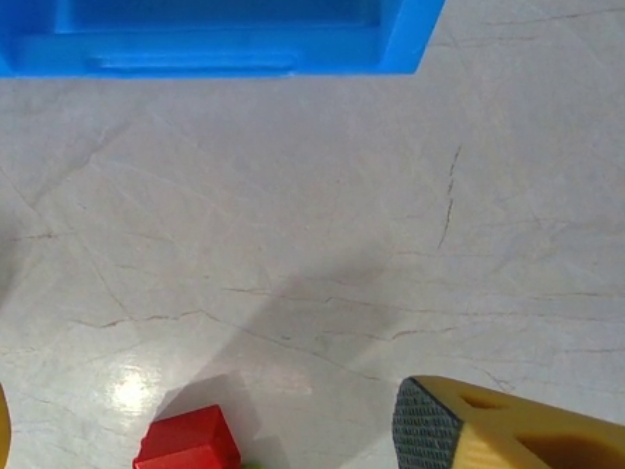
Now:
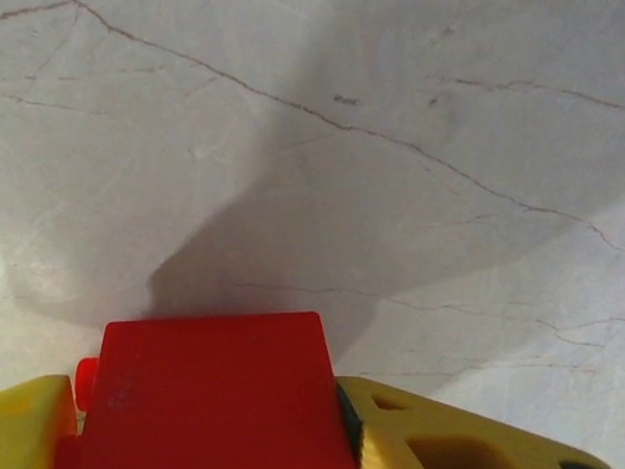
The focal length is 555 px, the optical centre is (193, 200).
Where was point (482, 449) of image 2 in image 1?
on the gripper
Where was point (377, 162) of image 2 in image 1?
[302, 359]
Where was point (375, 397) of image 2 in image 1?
on the gripper
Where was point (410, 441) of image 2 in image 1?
on the gripper
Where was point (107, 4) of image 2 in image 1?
[210, 311]
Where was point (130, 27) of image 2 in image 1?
[217, 317]
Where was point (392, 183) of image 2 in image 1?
[310, 366]
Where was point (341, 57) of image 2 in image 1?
[282, 324]
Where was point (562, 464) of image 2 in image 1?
on the gripper
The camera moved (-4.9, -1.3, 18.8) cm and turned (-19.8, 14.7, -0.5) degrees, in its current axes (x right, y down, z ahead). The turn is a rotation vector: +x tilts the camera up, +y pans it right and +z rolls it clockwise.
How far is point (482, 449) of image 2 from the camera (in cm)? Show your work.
Match in image 1: it moves with the camera, so can't triangulate
Depth: about 7.0 cm
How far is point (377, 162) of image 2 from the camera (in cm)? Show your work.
Match in image 1: (302, 359)
Lens distortion: small
Corrected for the turn = (302, 359) rotated by (19.8, -14.7, 0.5) degrees = (155, 161)
Parallax in x = 155 - 377 = -222 px
Pixels from centre = 155 - 193 = -38 px
Depth = (focal length * move right - pixels from centre * move ahead) / parallax = (555 * (-4.9) - (-38) * 18.8) / (-222) = (-2719.5 - (-714.4)) / (-222) = -2005.1 / (-222) = 9.0 cm
